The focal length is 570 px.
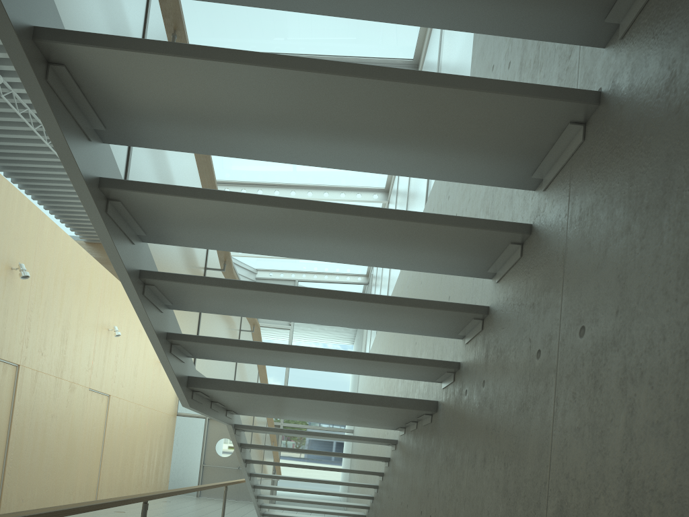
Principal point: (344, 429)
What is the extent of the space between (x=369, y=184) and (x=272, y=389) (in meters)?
8.05

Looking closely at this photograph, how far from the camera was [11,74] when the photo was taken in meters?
6.72

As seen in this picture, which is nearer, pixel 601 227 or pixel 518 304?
pixel 601 227

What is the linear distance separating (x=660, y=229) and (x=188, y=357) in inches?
107

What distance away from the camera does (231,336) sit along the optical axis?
4818 millimetres

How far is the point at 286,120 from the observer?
5.72 feet

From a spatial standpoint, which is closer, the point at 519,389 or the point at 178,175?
the point at 519,389

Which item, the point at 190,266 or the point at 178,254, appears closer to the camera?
the point at 178,254

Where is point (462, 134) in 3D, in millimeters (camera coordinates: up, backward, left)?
(891, -1726, -357)

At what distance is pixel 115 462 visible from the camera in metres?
11.1

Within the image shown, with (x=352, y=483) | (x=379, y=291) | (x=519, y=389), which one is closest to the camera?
(x=519, y=389)

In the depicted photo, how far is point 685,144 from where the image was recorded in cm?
112

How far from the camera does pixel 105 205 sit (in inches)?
80.3

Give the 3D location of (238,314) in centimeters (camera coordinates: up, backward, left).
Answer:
(58, -290, 54)

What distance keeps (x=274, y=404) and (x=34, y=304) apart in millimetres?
5380

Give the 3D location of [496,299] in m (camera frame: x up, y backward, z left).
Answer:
(0.54, -2.37, -0.63)

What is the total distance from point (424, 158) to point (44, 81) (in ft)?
3.72

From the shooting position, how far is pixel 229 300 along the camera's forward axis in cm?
265

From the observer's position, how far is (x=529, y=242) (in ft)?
6.61

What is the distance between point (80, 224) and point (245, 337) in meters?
8.01

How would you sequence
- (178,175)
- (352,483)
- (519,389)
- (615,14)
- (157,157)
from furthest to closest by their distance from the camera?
(352,483), (178,175), (157,157), (519,389), (615,14)

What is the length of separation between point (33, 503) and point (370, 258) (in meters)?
7.48

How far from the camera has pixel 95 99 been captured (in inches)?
68.0
